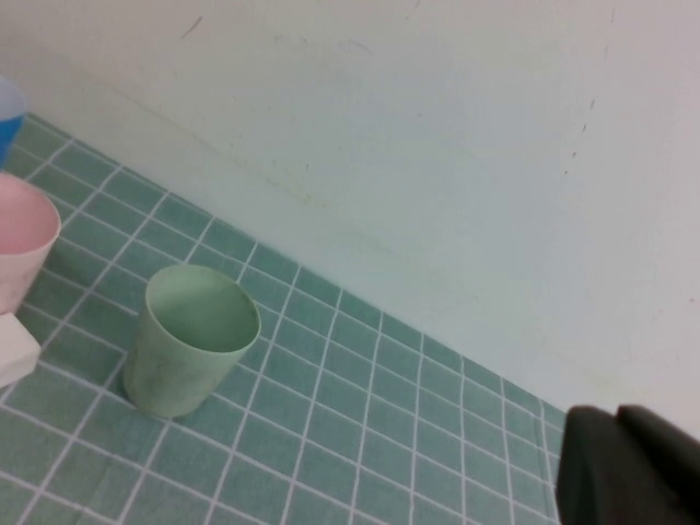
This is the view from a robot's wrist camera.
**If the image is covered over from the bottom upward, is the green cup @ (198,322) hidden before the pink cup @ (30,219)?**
yes

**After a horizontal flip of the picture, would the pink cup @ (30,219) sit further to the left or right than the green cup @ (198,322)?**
right

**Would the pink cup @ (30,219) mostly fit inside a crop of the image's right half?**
no

